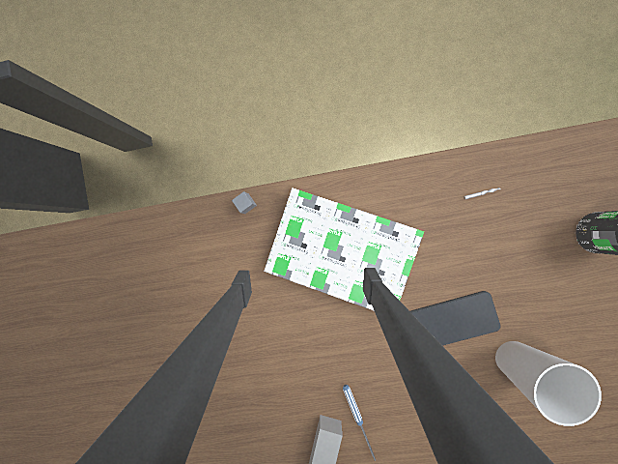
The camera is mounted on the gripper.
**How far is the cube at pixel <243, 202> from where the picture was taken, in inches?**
Roughly 17 in.

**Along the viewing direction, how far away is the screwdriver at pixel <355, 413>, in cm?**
44 cm from the camera.

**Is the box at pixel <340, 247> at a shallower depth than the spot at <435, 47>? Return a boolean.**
True

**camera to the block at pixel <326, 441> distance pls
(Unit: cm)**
42 cm from the camera.

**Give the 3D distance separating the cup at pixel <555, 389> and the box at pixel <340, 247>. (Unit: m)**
0.42 m or so.

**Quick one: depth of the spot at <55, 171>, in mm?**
I'd estimate 1304 mm.

